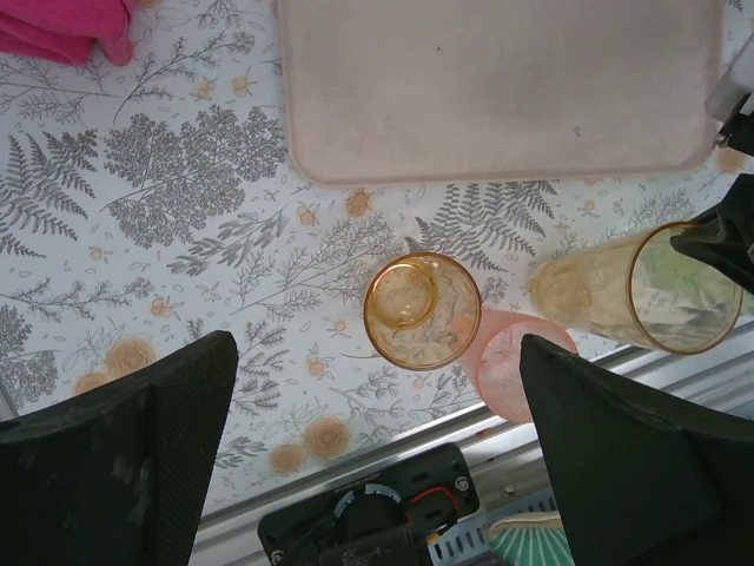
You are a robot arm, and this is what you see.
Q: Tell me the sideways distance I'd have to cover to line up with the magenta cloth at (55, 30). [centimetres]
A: 21.1 centimetres to the left or so.
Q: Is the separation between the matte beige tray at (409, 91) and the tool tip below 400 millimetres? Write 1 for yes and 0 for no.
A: 1
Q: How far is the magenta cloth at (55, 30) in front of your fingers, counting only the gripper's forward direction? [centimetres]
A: 23.4 centimetres more.
